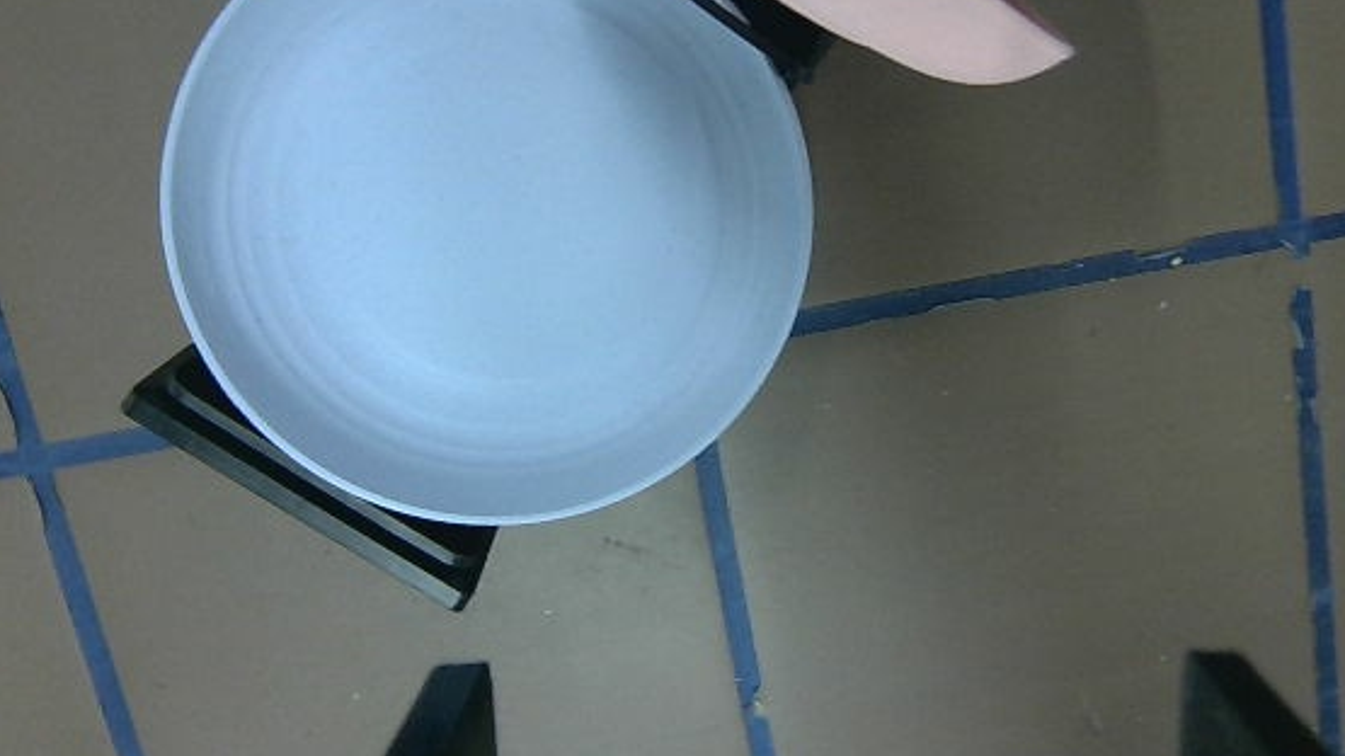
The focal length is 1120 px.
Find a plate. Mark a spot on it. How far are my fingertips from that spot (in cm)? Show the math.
Where the fingertips would meet: at (827, 686), depth ≈ 16.0 cm
Plate: at (488, 192), depth ≈ 38.7 cm
Forward = object depth - fingertip depth = 38.7 - 16.0 = 22.7 cm
Right of the fingertips ≈ -9.9 cm
Down from the fingertips ≈ -8.9 cm
Straight-line distance = sqrt(forward^2 + right^2 + down^2) = sqrt(22.7^2 + (-9.9)^2 + (-8.9)^2) = 26.3 cm
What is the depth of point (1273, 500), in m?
0.461
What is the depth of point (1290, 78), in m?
0.426
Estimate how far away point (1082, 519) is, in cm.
45.5
